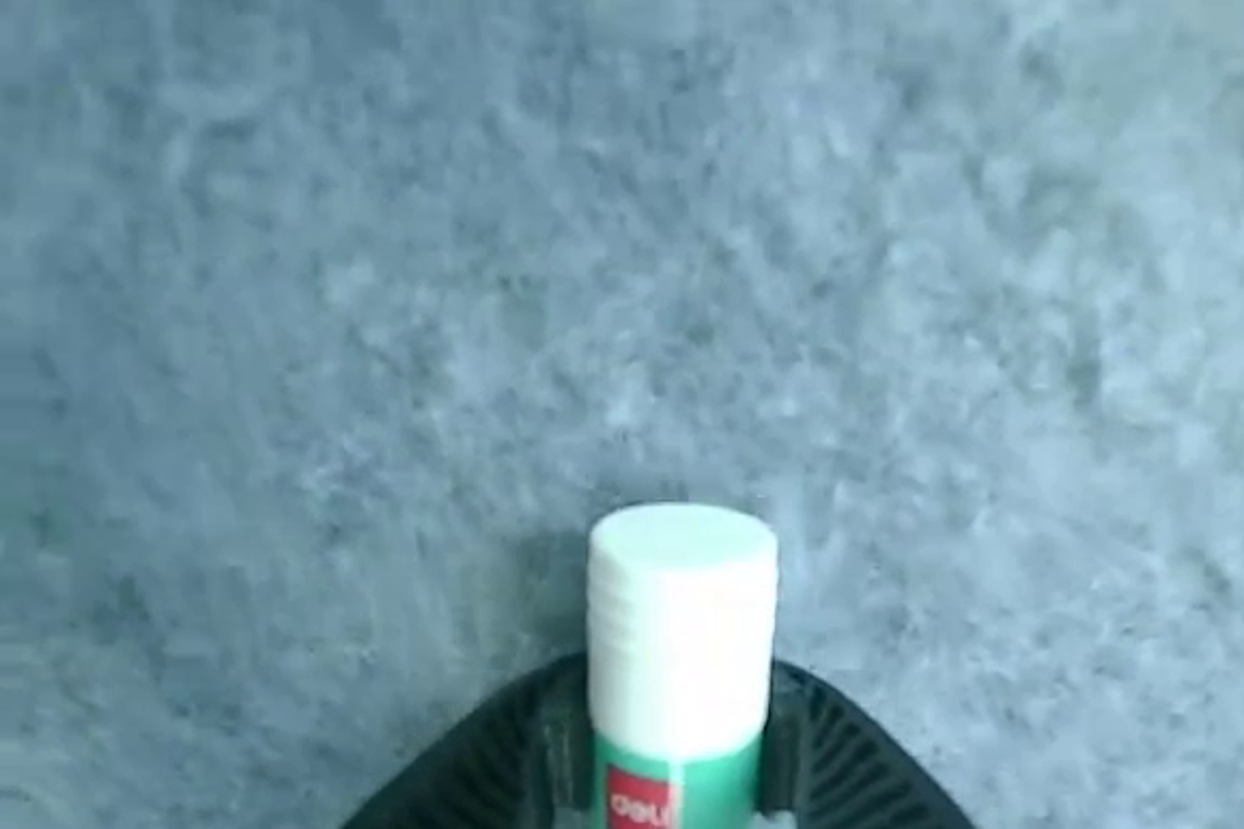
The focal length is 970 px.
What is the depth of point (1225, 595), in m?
0.126
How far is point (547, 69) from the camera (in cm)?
10.4
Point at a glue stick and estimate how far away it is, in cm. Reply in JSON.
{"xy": [681, 573], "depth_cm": 10.1}
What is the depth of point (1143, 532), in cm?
12.3
